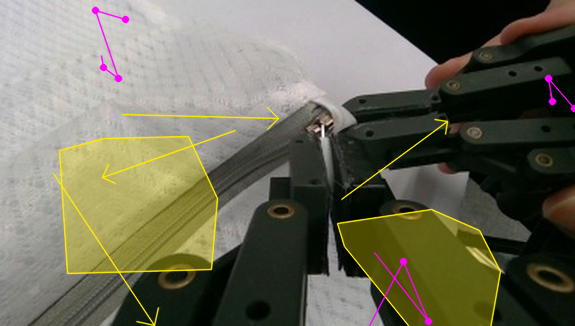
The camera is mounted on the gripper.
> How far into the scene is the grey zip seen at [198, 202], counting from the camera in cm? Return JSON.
{"estimate_cm": 11.3}
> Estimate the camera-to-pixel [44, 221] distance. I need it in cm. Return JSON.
{"estimate_cm": 10.0}
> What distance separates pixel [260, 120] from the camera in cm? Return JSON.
{"estimate_cm": 12.4}
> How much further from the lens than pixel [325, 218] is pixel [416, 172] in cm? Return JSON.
{"estimate_cm": 14.3}
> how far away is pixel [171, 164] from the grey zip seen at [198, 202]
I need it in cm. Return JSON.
{"estimate_cm": 1.8}
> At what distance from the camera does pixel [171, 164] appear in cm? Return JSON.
{"estimate_cm": 11.8}
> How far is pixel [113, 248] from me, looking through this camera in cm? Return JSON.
{"estimate_cm": 9.8}
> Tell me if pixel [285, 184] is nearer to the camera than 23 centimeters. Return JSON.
{"estimate": true}
